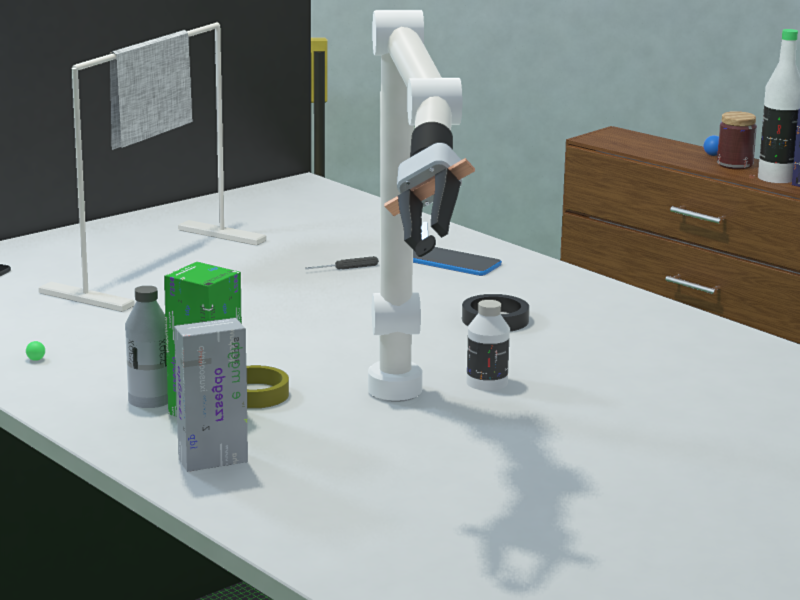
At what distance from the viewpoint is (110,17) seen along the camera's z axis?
3.043m

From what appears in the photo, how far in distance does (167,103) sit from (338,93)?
2.258 meters

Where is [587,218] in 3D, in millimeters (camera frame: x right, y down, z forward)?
(407, -177, 3900)

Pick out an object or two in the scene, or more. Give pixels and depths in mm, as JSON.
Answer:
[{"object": "ball", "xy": [35, 350], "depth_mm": 2502}, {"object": "bottle", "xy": [146, 351], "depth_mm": 2341}]

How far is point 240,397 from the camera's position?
2.184m

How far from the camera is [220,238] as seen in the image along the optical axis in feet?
9.966

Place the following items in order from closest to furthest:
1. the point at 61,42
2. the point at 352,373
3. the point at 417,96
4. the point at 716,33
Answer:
the point at 417,96 → the point at 352,373 → the point at 61,42 → the point at 716,33

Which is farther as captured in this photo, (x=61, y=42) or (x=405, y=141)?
(x=61, y=42)

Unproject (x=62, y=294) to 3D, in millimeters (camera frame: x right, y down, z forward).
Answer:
(-516, -8, 2749)

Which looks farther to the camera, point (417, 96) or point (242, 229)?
point (242, 229)

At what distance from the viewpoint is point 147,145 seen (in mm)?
3165

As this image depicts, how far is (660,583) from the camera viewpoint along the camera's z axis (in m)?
1.947

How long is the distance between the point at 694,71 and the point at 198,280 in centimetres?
307.9

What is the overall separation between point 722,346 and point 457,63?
101.01 inches

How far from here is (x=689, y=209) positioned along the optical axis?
145.88 inches

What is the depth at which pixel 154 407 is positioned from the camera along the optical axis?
237.0 centimetres

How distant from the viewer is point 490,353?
2.420 meters

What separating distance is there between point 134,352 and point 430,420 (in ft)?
1.299
